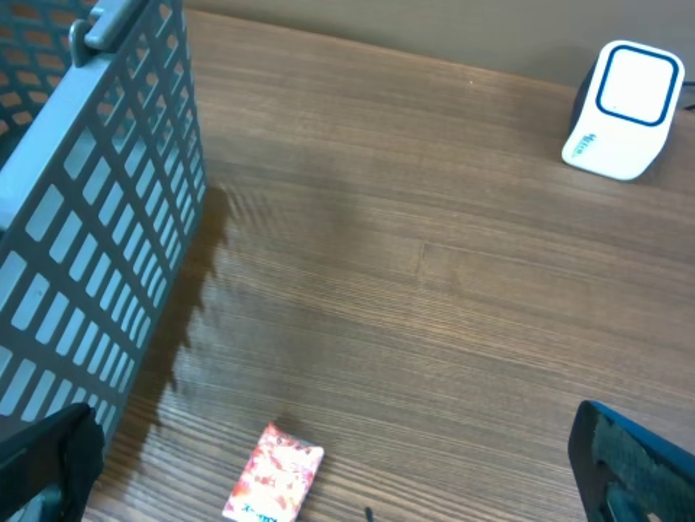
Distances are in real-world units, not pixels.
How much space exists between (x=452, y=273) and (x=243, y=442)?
25.2cm

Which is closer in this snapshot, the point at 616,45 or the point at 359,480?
the point at 359,480

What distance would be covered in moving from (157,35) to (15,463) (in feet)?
0.892

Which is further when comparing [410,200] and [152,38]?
[410,200]

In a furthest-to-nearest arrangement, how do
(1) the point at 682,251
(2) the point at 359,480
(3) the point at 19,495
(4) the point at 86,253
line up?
1. (1) the point at 682,251
2. (2) the point at 359,480
3. (4) the point at 86,253
4. (3) the point at 19,495

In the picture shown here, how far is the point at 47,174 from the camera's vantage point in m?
0.180

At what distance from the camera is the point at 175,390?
1.331 ft

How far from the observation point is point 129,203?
29.0 cm

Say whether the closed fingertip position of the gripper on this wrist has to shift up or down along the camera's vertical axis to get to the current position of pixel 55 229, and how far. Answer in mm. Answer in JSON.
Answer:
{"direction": "up", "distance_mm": 49}

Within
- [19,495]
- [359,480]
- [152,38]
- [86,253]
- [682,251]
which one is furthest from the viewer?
[682,251]

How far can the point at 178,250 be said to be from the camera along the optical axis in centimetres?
41.3

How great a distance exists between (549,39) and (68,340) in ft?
1.992

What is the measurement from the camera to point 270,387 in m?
0.412

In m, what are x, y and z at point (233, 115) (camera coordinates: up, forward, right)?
(0.173, 0.556, -0.136)

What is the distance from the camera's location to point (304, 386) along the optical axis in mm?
413

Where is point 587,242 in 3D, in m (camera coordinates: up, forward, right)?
(0.019, 0.499, 0.253)

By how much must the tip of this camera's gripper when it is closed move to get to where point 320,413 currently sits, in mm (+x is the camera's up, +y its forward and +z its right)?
(-98, 308, -20)

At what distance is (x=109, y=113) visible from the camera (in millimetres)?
245

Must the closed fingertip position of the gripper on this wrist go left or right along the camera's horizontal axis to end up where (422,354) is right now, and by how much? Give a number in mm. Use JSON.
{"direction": "right", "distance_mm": 71}

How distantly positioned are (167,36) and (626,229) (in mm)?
480

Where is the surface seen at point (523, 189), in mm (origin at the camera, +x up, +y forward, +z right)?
(80, 528, 196)

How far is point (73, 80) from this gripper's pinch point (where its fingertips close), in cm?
19.1

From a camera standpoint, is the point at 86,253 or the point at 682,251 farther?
the point at 682,251

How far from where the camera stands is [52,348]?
0.789 ft

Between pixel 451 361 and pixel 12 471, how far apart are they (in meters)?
0.394

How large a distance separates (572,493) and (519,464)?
0.046 metres

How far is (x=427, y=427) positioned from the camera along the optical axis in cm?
40.3
